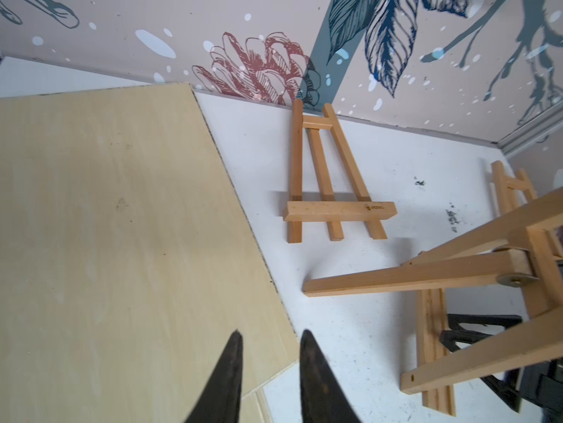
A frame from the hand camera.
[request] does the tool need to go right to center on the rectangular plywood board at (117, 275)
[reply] nope
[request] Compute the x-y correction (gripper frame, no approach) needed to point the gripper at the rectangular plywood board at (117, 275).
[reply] 17.7 cm left, 10.3 cm down
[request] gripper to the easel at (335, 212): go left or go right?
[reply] right
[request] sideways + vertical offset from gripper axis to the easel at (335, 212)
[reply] 10.1 cm right, 8.2 cm down
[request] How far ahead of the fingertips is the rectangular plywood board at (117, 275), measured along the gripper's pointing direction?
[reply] 15.1 cm
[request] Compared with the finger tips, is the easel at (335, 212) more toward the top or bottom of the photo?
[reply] top
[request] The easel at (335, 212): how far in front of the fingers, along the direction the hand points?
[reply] 25.7 cm
